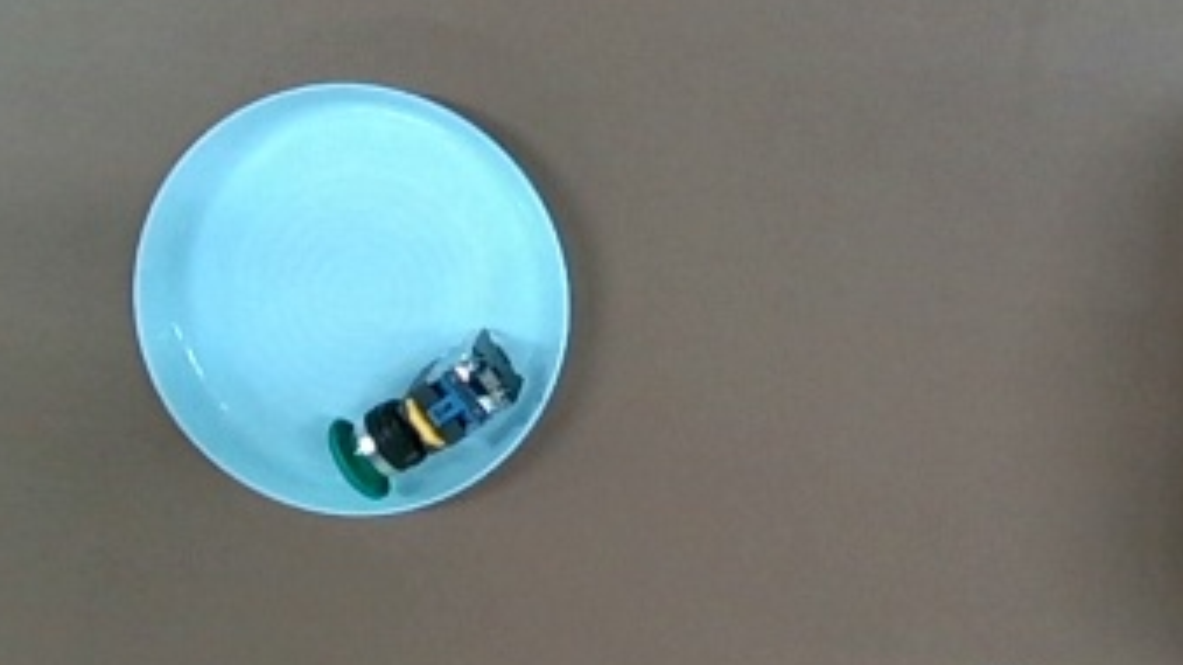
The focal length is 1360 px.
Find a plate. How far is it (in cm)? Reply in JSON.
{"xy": [341, 232], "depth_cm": 57.9}
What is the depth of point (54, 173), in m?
0.58
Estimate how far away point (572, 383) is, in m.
0.58
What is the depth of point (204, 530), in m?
0.60
